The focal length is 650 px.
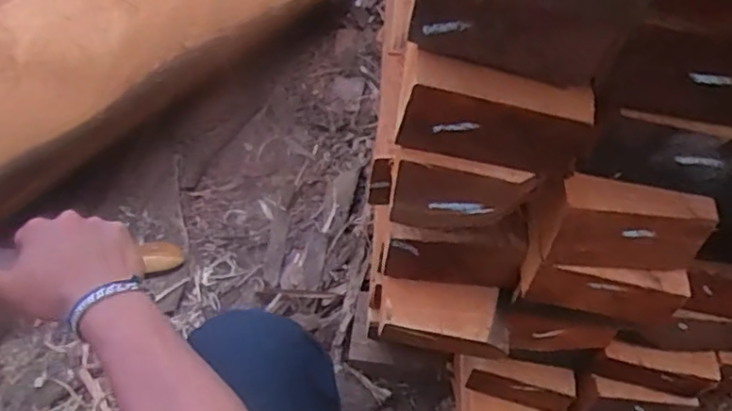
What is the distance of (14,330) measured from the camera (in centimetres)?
107.5

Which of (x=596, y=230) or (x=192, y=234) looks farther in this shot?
(x=192, y=234)

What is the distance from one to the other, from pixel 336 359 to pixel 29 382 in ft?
1.572

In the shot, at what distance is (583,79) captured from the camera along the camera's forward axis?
41.7 cm

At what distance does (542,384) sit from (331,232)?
1.683ft

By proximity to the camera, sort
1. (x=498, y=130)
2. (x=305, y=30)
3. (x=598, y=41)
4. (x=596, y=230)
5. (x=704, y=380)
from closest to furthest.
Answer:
1. (x=598, y=41)
2. (x=498, y=130)
3. (x=596, y=230)
4. (x=704, y=380)
5. (x=305, y=30)

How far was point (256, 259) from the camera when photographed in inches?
44.59

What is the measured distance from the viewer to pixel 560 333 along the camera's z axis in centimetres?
67.7

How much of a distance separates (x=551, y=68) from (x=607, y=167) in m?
0.115

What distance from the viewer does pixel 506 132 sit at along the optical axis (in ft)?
1.443

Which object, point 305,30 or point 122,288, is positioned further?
point 305,30

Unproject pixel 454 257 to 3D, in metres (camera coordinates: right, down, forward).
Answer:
(0.081, 0.048, 0.600)

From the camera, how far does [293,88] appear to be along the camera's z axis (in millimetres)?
1395

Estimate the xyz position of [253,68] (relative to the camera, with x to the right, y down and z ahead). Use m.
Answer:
(-0.234, -0.285, 1.353)

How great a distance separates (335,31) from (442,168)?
1036 millimetres

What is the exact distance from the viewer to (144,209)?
118.5 cm

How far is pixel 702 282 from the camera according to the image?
616 mm

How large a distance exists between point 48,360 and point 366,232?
0.555 m

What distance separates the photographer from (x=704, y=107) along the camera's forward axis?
1.442 ft

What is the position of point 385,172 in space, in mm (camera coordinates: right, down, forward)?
(17, -29, 563)

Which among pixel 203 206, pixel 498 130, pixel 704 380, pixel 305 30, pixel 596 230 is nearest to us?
pixel 498 130

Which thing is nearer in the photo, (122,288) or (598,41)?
(598,41)

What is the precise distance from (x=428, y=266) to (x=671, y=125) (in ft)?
0.822
